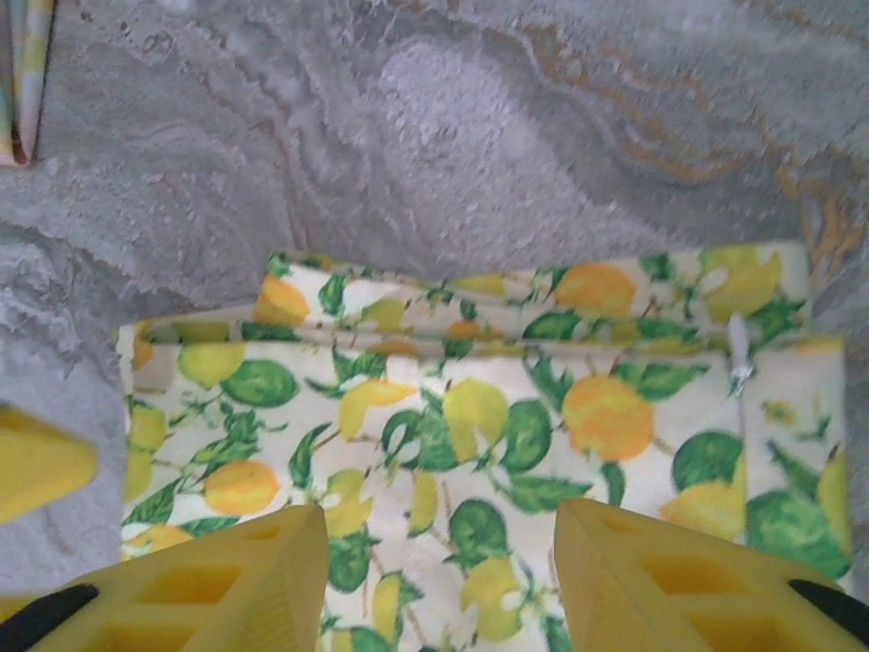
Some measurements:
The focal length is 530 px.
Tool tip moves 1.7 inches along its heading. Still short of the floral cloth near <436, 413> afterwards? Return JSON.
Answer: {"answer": true}
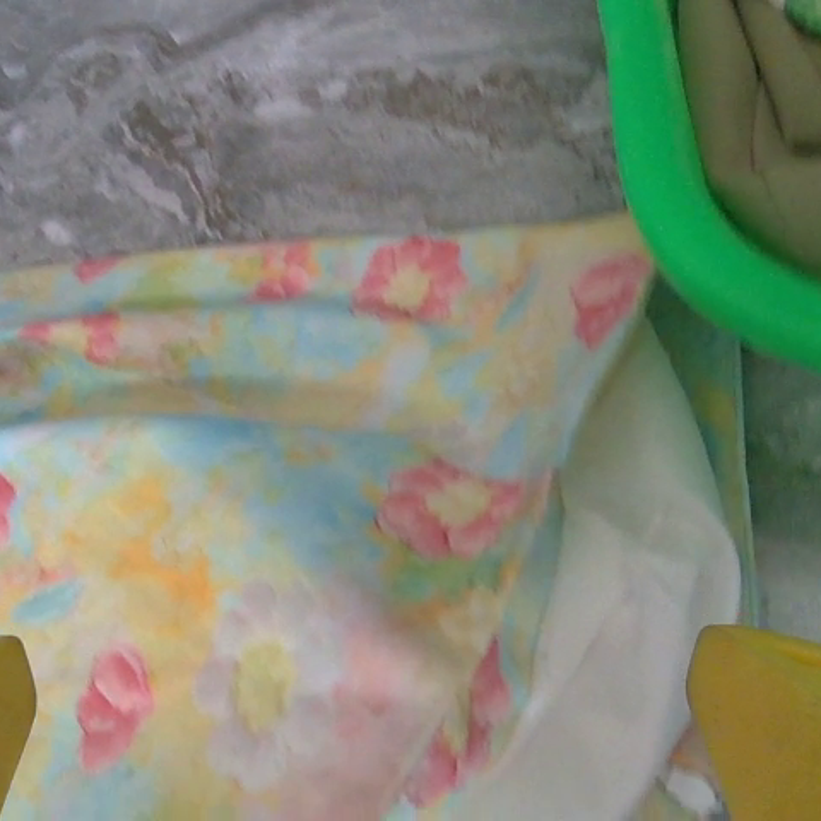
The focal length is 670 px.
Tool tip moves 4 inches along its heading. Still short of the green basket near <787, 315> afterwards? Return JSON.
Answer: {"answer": false}
